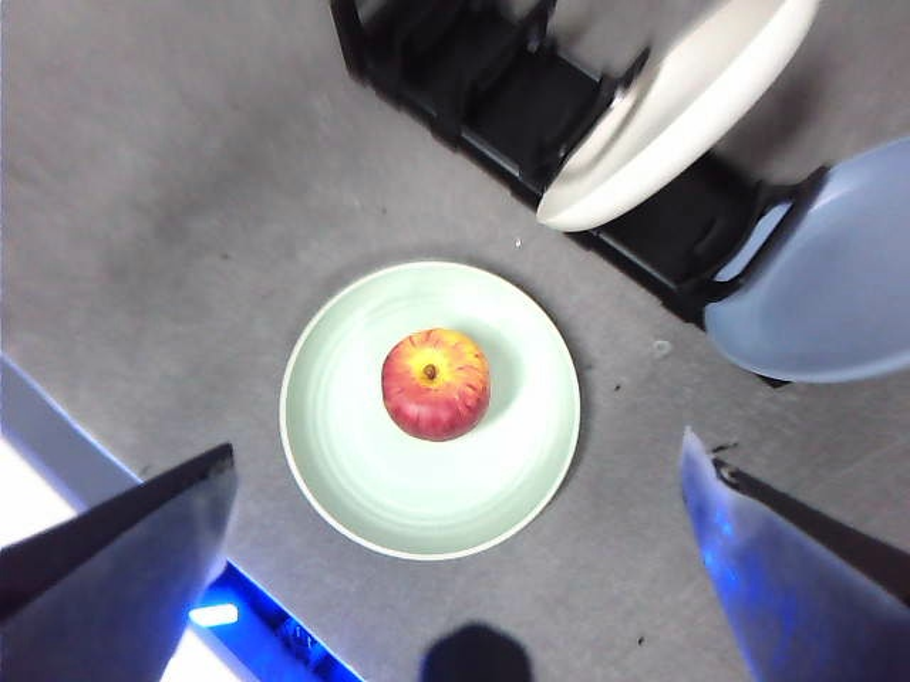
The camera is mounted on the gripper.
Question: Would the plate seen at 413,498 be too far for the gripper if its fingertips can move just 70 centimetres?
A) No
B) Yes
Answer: A

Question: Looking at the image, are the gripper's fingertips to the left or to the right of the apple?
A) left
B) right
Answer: B

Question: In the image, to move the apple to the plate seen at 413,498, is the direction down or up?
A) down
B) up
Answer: A

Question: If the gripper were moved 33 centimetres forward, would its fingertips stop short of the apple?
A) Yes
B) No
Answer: B

